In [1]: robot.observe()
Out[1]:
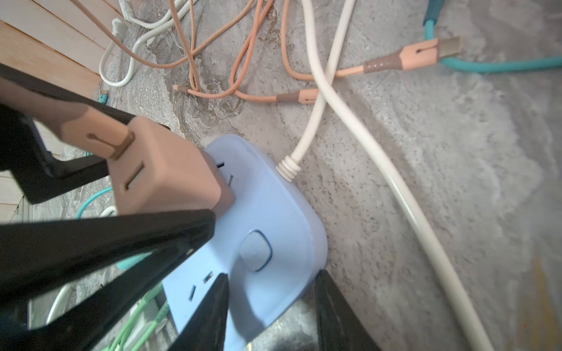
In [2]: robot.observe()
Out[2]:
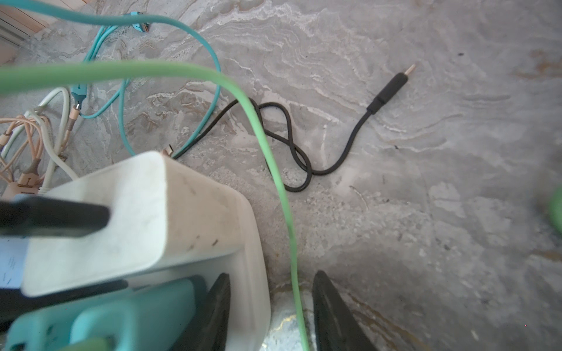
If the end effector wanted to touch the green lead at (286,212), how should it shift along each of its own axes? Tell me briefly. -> Estimate: 1.3 centimeters right, 0.9 centimeters up and 3.9 centimeters forward.
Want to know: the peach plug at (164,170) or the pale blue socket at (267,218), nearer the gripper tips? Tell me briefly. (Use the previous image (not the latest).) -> It's the pale blue socket that's closer.
